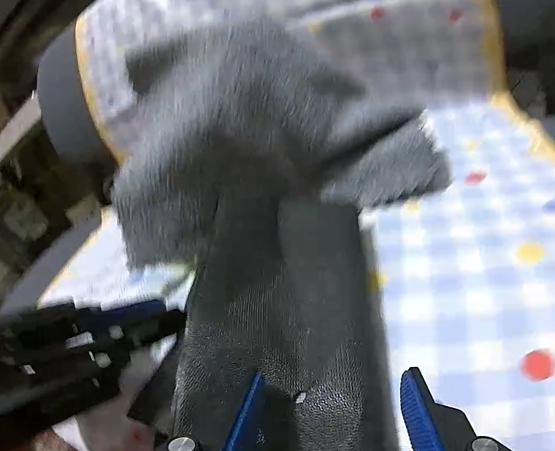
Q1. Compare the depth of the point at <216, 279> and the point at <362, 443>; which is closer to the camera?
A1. point at <362, 443>

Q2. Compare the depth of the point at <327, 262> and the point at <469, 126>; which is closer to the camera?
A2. point at <327, 262>

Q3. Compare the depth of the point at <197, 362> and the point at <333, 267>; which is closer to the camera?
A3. point at <197, 362>

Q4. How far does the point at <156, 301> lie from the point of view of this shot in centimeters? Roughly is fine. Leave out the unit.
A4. 21

